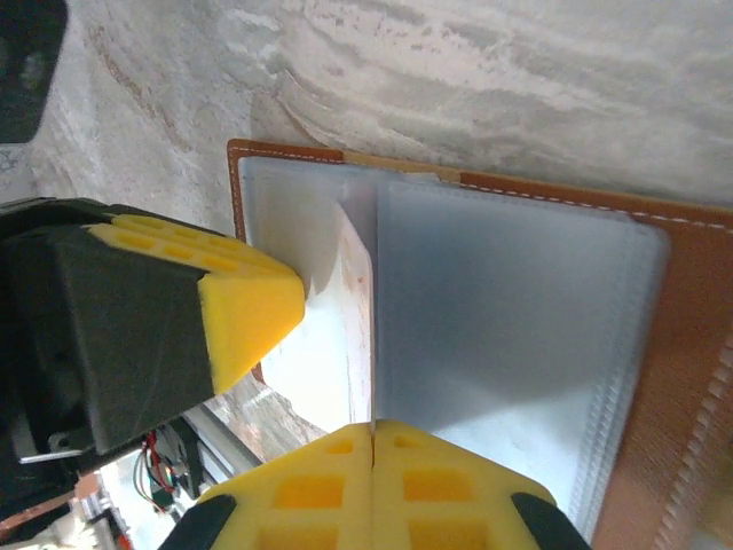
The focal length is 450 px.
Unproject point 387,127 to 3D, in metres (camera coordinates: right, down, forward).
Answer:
(0.005, -0.039, 0.117)

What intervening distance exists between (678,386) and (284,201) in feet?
0.390

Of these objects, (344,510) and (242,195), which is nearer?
(344,510)

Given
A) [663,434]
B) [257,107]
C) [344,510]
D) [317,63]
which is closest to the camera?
[344,510]

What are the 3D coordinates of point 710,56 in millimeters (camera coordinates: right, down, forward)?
(52, -33, 68)

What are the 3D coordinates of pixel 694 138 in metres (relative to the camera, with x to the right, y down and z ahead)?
(0.053, -0.022, 0.072)

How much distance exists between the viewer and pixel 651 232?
0.076 meters

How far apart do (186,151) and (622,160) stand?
0.186 metres

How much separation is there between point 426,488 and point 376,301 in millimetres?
65

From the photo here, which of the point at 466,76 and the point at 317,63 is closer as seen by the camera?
the point at 466,76

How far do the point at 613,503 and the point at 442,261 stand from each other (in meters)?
0.064

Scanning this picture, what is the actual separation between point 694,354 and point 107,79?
0.300 meters

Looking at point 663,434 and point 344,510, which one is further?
point 663,434

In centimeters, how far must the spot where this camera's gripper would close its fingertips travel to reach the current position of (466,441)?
3.8

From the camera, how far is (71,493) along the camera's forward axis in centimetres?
33.1

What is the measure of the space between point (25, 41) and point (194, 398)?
105 mm

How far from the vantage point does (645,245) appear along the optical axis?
0.253 ft

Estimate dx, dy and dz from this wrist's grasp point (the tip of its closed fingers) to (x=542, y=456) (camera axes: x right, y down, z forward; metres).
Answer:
(0.039, 0.007, 0.010)

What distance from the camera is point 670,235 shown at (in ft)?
0.243

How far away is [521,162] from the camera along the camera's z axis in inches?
3.69

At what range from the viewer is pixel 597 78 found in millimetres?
79

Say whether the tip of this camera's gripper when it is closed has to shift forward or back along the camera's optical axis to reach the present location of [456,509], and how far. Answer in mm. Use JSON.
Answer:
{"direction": "back", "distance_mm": 34}

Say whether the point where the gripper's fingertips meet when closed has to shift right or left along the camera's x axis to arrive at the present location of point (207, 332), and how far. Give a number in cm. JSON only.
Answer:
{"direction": "left", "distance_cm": 4.5}

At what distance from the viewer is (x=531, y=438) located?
0.104 m

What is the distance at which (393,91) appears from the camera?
0.368ft

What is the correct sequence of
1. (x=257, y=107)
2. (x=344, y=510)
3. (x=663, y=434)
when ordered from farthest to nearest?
1. (x=257, y=107)
2. (x=663, y=434)
3. (x=344, y=510)

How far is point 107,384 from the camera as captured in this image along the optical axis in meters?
0.116
